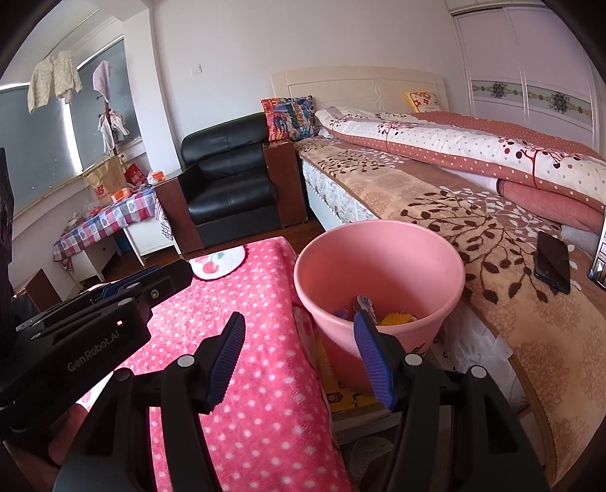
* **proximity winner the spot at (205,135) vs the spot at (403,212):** The spot at (403,212)
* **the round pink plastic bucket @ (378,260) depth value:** 39 cm
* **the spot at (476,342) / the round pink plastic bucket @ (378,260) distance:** 22 cm
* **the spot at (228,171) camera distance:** 162 cm
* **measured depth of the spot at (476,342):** 26 cm
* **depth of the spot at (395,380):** 7 cm
